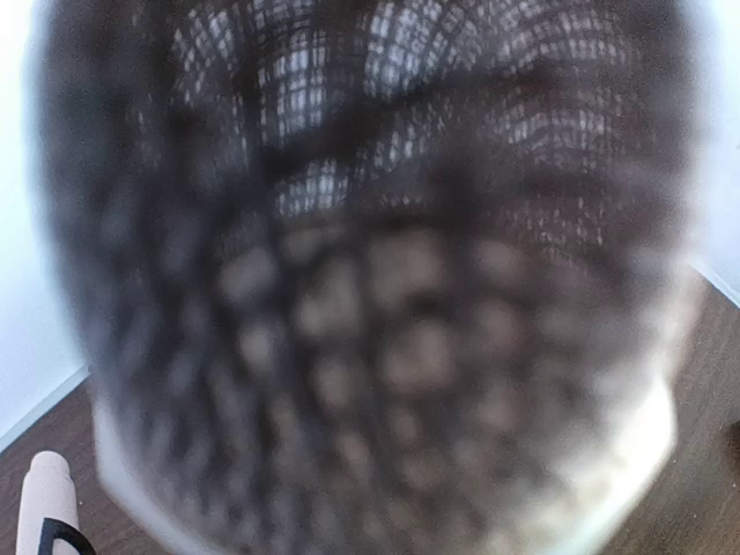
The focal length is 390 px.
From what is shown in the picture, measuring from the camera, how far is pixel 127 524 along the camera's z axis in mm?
273

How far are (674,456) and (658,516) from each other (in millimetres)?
60

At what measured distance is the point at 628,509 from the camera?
254 mm

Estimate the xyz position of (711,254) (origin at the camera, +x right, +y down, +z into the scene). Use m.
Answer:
(0.450, -0.047, 0.395)

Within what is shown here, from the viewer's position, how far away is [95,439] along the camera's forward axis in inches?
12.71

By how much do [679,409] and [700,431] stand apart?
0.114ft

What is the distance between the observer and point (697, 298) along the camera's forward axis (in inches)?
14.24

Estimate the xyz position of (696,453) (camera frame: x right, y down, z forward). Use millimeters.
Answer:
(307, 159, 268)

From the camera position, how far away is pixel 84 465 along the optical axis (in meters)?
0.31

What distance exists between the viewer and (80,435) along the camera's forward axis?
0.33 m

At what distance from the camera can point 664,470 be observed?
26.6 centimetres

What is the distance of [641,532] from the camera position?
0.786ft

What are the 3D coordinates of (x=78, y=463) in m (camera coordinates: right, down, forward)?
(-0.328, 0.189, 0.306)

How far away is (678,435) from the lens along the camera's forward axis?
28.2cm
